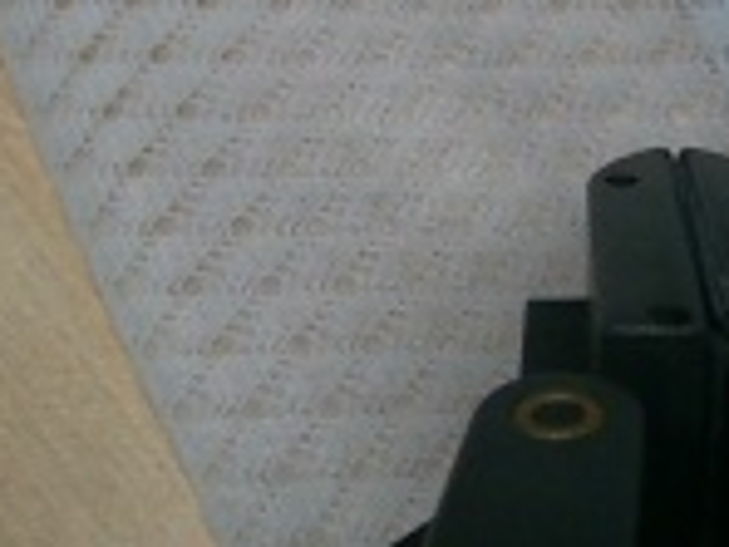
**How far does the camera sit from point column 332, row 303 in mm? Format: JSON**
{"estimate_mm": 122}

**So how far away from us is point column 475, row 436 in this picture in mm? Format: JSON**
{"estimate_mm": 69}

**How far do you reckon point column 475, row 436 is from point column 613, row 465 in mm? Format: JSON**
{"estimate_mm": 9}

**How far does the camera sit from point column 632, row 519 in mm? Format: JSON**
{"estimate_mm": 60}

